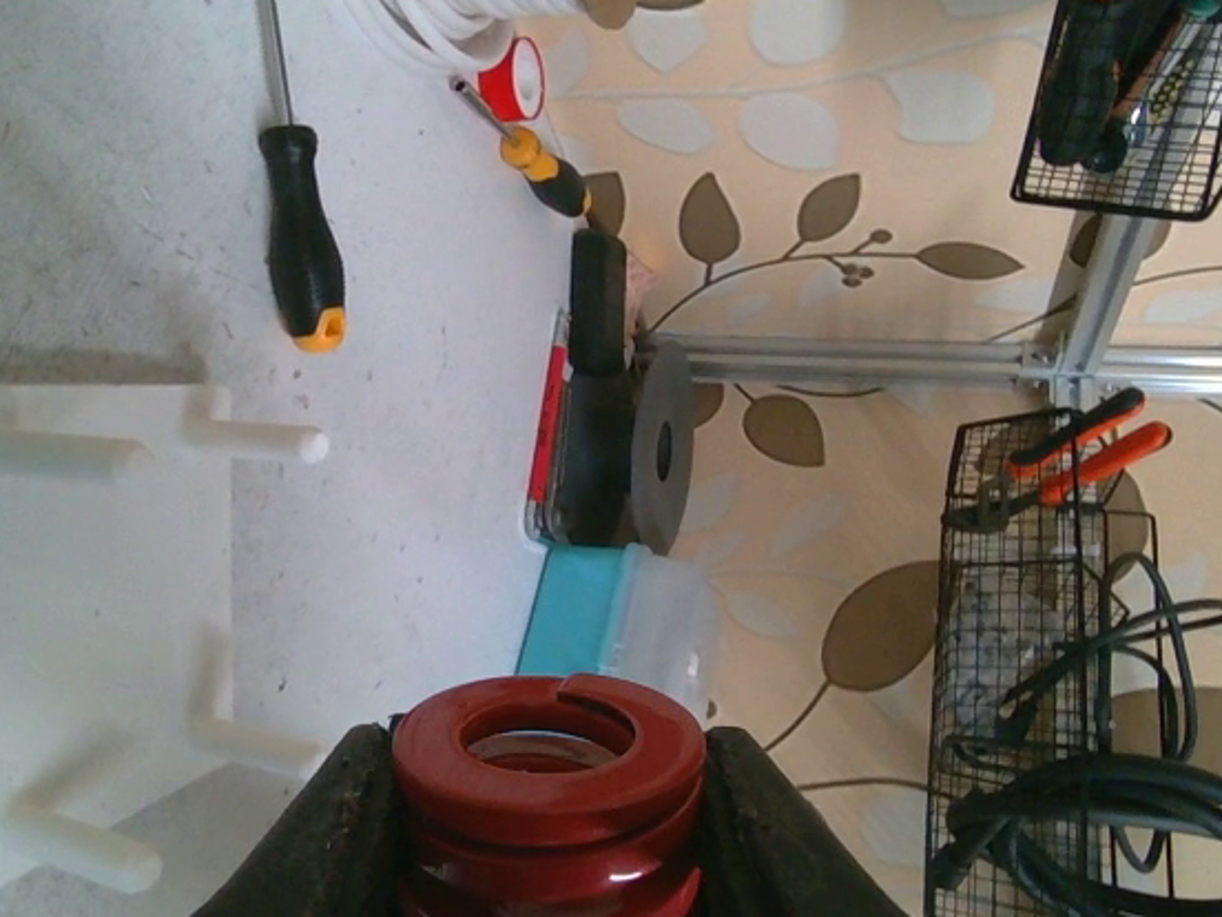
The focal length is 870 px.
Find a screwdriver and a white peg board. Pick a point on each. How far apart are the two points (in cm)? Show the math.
Screwdriver: pixel (299, 253), depth ≈ 38.0 cm
White peg board: pixel (76, 621), depth ≈ 29.6 cm
Difference across the image ≈ 15.7 cm
Depth difference = 38.0 − 29.6 = 8.4 cm
Total distance = √(difference across the image² + depth difference²) = √(15.7² + 8.4²) = 17.8 cm
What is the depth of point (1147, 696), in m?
0.630
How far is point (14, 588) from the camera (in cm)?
27.5
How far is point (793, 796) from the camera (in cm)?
7.5
